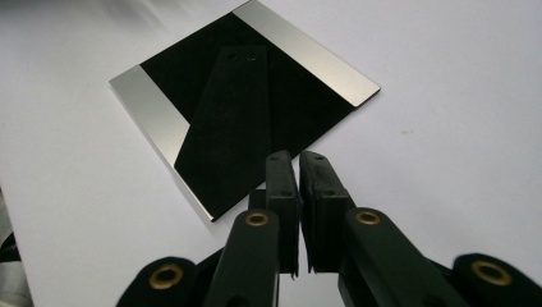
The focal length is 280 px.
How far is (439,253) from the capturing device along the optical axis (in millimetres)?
162

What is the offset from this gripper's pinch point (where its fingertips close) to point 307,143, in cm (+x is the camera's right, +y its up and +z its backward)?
(1.8, 1.6, -8.5)

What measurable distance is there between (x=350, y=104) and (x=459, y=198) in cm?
9.6

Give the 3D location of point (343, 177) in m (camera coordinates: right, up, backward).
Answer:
(0.049, -0.015, -0.187)

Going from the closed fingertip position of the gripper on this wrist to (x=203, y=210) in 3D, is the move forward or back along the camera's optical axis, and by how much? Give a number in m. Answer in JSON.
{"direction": "forward", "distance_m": 0.068}

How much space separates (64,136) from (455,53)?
32.5cm

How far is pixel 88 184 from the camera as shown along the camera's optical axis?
0.196m

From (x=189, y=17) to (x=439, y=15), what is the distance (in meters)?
0.235

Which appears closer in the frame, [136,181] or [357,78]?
[136,181]

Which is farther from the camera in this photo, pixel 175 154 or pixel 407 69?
pixel 407 69

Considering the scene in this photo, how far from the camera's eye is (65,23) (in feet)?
0.900

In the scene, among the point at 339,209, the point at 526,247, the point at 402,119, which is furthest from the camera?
the point at 402,119

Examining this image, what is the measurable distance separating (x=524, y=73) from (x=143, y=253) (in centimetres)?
31.1

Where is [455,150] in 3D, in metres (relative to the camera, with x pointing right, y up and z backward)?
(0.129, 0.003, -0.191)

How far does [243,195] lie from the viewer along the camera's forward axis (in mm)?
183

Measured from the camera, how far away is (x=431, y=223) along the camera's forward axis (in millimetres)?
170

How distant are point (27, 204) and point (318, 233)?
0.708 ft

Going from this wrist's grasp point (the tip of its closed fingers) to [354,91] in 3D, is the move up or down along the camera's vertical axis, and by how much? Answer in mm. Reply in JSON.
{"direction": "up", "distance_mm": 57}

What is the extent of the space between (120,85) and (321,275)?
0.705 feet

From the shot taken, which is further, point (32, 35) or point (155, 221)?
point (32, 35)

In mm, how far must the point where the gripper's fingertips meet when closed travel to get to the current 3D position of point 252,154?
86

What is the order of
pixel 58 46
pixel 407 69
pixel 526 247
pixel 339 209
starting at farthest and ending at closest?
pixel 58 46, pixel 407 69, pixel 526 247, pixel 339 209

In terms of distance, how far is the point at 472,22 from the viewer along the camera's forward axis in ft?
0.811

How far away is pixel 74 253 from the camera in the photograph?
0.574 feet

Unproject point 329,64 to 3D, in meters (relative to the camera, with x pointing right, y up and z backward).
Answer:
(0.049, 0.075, -0.231)

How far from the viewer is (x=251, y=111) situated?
211 mm

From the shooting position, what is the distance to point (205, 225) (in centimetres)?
17.8
